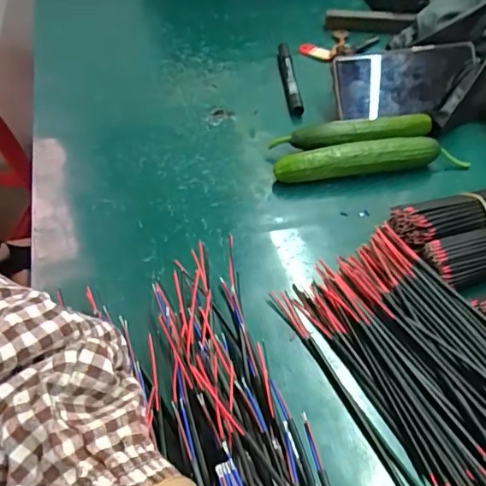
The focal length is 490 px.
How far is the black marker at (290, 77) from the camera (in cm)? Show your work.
Edge pixels: (280, 44), (298, 119)
Actual size across the view ≈ 9.3 cm
Apparent size = sqrt((298 - 280)^2 + (119 - 44)^2) = 77 px
Depth = focal length * actual size / apparent size = 490 * 9.3 / 77 = 59.2 cm
